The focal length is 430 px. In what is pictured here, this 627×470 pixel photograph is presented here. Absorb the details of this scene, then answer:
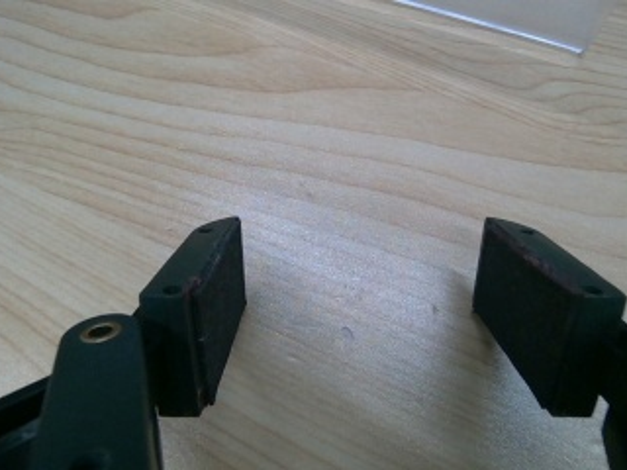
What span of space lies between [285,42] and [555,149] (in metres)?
0.104

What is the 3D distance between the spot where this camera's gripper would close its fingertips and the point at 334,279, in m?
0.009

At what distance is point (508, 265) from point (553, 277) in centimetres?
1.2

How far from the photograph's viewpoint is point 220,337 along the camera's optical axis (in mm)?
79

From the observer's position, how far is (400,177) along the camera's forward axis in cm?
13.1

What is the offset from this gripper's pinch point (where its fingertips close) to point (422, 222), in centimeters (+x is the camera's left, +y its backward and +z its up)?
(-1.9, -1.1, 1.0)

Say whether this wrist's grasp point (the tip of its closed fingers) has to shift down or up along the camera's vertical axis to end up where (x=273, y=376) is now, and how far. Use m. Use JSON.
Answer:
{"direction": "down", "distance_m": 0.028}

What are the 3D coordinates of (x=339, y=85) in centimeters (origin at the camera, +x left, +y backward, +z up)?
(-1.0, -15.1, 5.3)

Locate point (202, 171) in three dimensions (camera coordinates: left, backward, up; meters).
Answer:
(0.035, -0.135, 0.020)

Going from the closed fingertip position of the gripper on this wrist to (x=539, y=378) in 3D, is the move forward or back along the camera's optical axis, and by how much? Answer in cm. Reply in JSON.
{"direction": "back", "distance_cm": 3.9}

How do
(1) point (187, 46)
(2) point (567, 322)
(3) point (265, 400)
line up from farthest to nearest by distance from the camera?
(1) point (187, 46) > (3) point (265, 400) > (2) point (567, 322)

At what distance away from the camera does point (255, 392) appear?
102 mm

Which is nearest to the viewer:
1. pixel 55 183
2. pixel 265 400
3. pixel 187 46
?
pixel 265 400

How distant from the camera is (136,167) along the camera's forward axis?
5.39 inches

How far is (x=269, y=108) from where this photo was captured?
146mm

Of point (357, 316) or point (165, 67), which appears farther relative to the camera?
point (165, 67)

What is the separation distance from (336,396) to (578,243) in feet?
0.265

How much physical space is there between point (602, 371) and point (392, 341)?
4.9 centimetres

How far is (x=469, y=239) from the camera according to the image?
12.0cm

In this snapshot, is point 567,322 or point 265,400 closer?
point 567,322

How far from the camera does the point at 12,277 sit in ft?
0.393

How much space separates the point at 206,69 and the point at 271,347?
0.106 m

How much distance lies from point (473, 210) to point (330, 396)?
6.7cm

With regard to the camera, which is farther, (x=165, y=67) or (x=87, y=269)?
(x=165, y=67)

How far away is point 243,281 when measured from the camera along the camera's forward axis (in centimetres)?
10.9

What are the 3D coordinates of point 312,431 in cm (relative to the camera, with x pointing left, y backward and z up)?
(0.0, -9.7, -4.5)

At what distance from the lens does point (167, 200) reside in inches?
5.12
